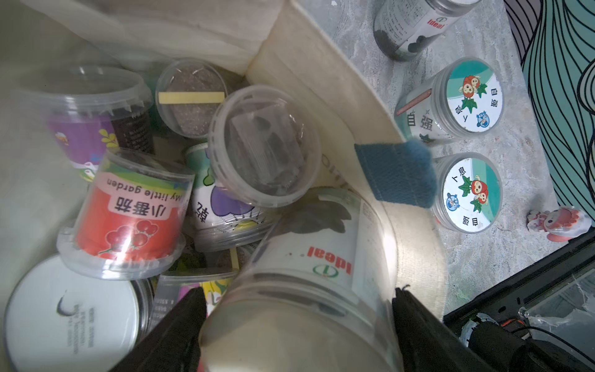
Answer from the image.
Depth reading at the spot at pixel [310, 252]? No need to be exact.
0.09 m
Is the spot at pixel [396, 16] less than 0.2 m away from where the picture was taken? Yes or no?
no
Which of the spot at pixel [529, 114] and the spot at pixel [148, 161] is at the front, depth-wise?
the spot at pixel [148, 161]
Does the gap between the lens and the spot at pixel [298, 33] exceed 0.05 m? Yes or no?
yes
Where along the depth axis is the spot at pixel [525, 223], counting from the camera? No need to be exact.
0.36 m
